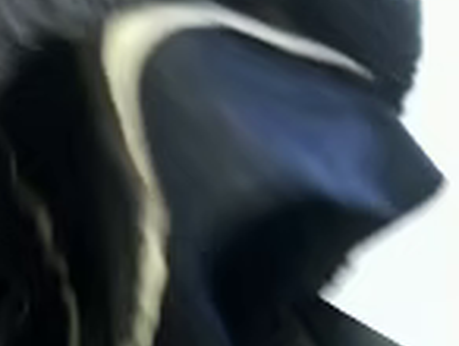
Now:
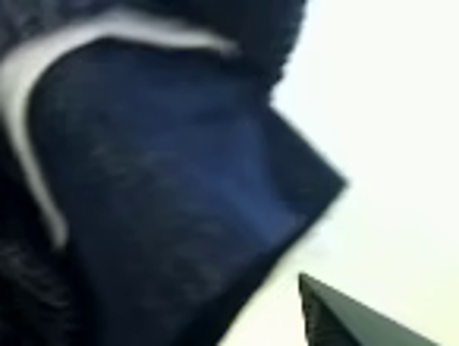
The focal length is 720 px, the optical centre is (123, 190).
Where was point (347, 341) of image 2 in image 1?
on the gripper
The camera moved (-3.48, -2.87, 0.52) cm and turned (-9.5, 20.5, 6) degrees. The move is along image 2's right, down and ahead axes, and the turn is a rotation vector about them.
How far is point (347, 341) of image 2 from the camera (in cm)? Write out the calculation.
In image 1: it moves with the camera, so can't triangulate
Depth by eye ≈ 16.2 cm
